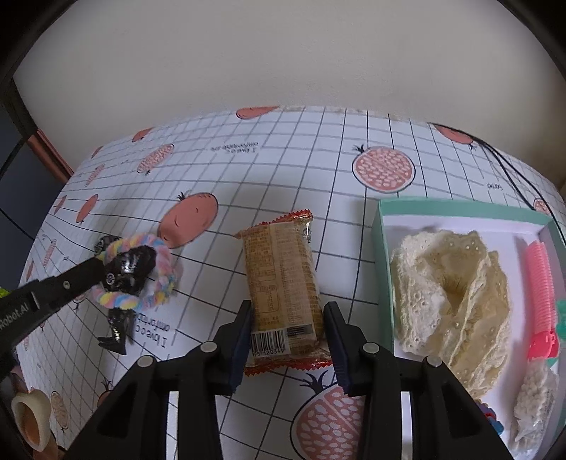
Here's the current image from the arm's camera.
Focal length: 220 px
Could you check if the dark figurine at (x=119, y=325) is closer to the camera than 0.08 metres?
no
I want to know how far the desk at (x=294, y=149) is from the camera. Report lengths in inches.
About 8.6 inches from the camera.
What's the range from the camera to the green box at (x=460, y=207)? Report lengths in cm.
It's roughly 12.4 centimetres from the lens.
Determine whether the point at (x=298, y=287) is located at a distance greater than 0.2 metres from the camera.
no
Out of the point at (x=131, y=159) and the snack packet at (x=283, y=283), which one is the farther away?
I think the point at (x=131, y=159).
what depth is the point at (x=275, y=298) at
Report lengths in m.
I'd say 0.114 metres.
